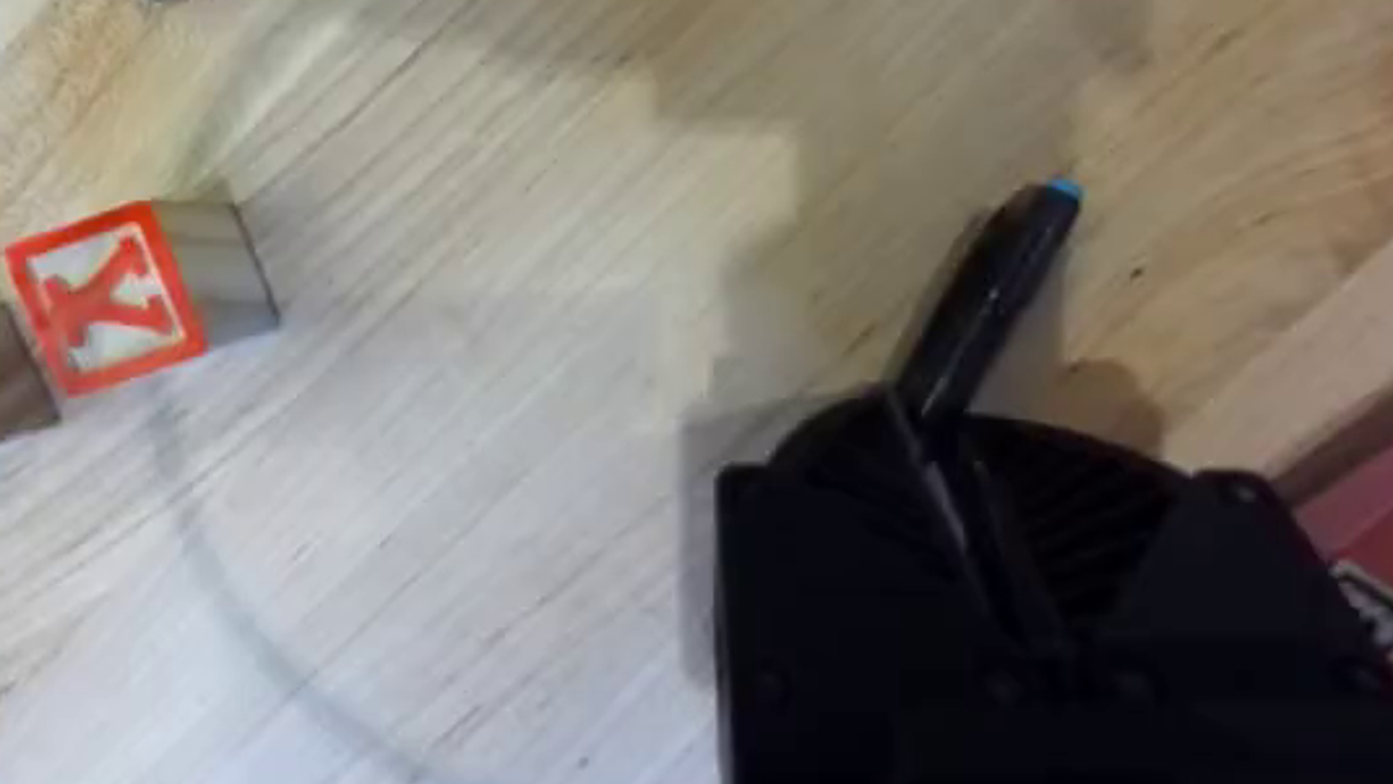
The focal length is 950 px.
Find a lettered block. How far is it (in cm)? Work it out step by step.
Location: (136, 280)
Edges: (115, 213), (168, 365)
Size in pixels = √((168 - 115)² + (365 - 213)²) = 161 px
Actual size ≈ 2.8 cm
Depth = focal length · actual size / size in pixels = 950 · 2.8 / 161 = 16.5 cm
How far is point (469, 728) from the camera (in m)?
0.216
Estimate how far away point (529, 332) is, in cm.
20.4
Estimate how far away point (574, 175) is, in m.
0.199
